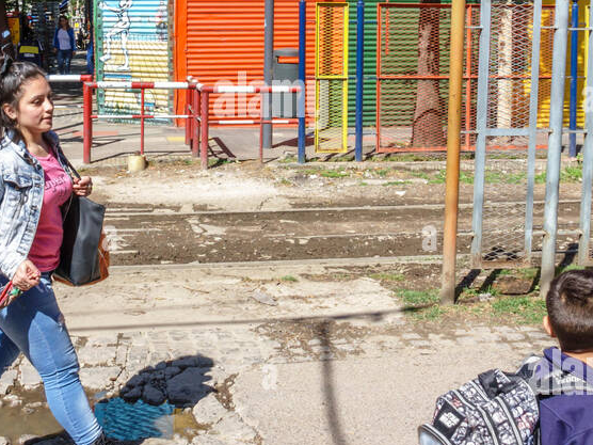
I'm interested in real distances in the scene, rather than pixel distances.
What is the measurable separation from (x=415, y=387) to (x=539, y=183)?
24.0 ft

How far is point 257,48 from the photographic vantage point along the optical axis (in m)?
17.8

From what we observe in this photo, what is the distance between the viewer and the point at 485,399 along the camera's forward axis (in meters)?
2.49

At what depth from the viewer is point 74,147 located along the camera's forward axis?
14.7 metres

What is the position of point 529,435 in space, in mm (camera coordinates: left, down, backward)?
(-547, 499, -2462)

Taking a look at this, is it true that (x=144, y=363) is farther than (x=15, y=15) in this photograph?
No

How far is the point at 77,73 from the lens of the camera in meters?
34.9

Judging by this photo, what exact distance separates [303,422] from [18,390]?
5.10 ft

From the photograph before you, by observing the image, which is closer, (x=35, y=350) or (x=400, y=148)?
(x=35, y=350)

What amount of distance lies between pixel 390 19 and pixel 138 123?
487cm

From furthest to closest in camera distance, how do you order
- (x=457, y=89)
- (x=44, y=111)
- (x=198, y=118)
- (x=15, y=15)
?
(x=15, y=15) > (x=198, y=118) > (x=457, y=89) > (x=44, y=111)

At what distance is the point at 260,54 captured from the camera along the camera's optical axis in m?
17.8

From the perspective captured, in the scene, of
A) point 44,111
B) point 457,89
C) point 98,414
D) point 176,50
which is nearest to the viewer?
point 44,111

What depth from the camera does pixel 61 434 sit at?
4.88 m

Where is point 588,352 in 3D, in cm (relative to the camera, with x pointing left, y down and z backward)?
(-75, 33, -269)

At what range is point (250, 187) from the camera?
38.7 feet

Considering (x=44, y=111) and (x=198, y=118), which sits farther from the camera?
(x=198, y=118)

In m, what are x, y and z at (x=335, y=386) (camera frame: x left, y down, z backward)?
(-0.20, 0.86, -5.46)

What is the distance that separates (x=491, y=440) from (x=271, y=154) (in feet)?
38.9

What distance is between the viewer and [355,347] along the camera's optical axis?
6.12 metres

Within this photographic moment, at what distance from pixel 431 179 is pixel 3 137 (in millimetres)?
8802

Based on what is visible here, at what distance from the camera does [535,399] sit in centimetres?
251

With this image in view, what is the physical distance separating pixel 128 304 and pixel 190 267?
1135 mm
